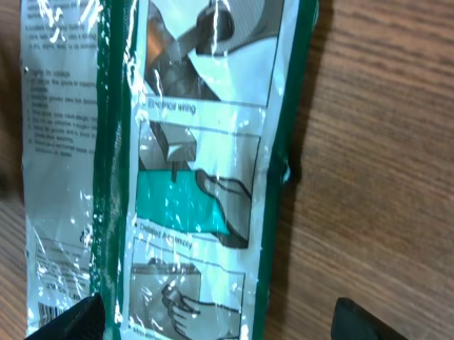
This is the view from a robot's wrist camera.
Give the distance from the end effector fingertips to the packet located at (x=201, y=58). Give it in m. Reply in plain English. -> Distance from the fingertips to the packet located at (x=201, y=58): 0.078 m.
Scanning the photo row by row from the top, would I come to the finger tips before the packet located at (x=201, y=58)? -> No.
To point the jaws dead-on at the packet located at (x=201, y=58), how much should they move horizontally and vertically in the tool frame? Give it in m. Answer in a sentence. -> Move the gripper 0.005 m left and 0.064 m up.
